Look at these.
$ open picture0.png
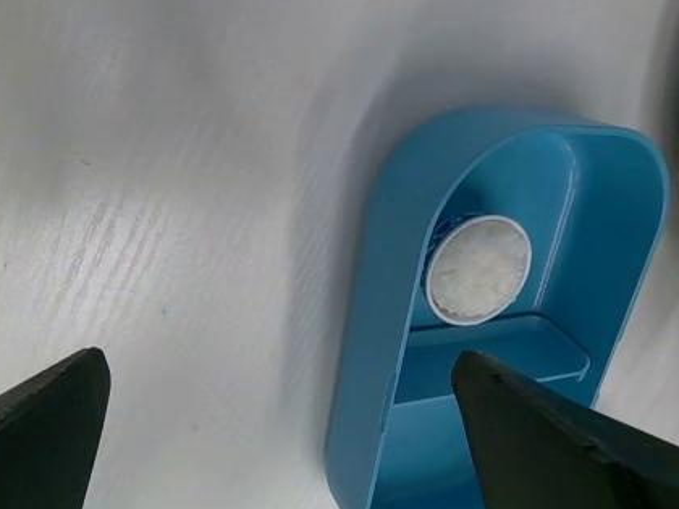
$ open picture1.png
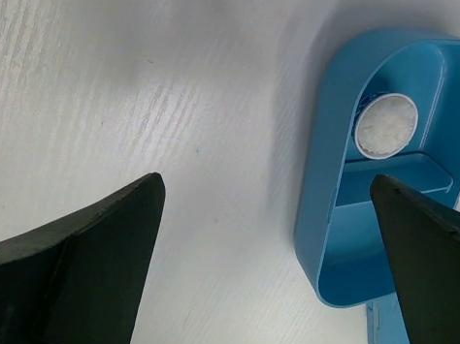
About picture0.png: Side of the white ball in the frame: right.
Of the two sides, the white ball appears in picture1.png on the right.
